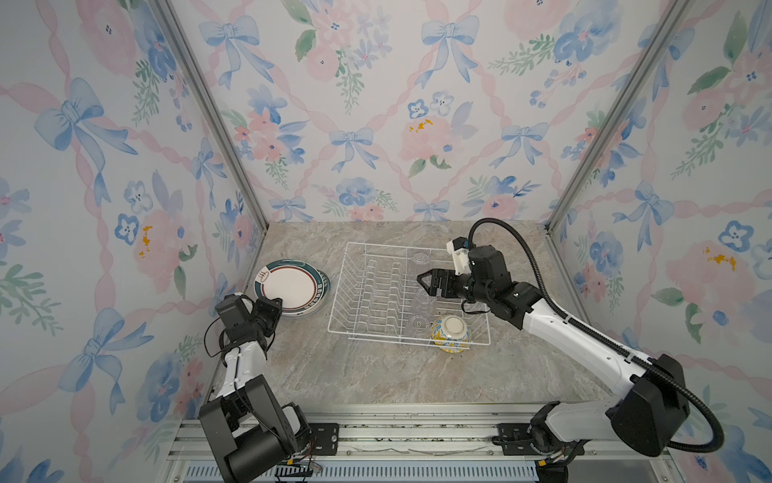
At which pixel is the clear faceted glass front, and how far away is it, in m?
(419, 325), 0.837 m
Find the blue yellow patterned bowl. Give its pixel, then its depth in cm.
(451, 333), 85.9 cm
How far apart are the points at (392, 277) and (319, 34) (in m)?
0.70
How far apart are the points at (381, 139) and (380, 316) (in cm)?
57.4
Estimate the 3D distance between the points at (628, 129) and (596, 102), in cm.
12.0
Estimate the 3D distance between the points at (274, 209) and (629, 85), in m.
1.21
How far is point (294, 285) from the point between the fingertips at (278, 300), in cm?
8.2
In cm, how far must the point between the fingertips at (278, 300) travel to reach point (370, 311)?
28.3
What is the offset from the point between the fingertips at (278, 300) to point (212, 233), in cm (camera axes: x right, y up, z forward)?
-21.8, 20.1, 4.0
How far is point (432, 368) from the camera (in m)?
0.87
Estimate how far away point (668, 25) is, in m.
0.71
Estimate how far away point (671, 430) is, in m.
0.43
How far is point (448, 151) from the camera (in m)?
1.01
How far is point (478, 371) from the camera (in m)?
0.87
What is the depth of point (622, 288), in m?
0.89
